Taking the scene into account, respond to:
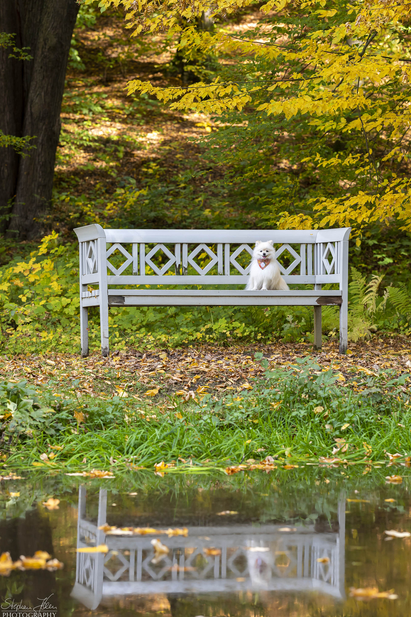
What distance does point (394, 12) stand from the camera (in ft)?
36.4

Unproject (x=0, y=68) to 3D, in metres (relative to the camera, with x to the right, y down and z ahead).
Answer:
(-3.73, -4.38, 22.21)

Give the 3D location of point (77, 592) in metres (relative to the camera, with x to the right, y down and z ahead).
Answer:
(-0.36, 0.80, 3.43)

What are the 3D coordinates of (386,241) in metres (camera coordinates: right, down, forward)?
(3.53, -1.30, 23.80)

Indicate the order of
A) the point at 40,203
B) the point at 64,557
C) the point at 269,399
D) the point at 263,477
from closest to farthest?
1. the point at 64,557
2. the point at 263,477
3. the point at 269,399
4. the point at 40,203

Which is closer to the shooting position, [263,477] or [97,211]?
[263,477]

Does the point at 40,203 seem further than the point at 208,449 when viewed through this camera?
Yes

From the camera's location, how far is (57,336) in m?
14.4

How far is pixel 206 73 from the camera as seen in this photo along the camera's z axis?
113 feet

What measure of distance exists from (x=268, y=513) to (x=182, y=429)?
7.25 feet

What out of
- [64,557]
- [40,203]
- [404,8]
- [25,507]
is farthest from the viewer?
[40,203]

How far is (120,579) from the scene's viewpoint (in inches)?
144

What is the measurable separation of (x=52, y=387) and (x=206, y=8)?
523 cm

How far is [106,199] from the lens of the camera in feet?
88.4

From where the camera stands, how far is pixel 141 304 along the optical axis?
12328 millimetres

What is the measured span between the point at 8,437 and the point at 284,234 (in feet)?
25.8

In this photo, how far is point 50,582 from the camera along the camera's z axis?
3508mm

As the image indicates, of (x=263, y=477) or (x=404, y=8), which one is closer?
(x=263, y=477)

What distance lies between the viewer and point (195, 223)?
23785 millimetres

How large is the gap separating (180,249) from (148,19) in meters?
2.66

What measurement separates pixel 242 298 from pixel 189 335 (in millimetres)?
1747

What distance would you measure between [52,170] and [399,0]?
43.4 feet

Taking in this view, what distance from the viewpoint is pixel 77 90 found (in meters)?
35.1
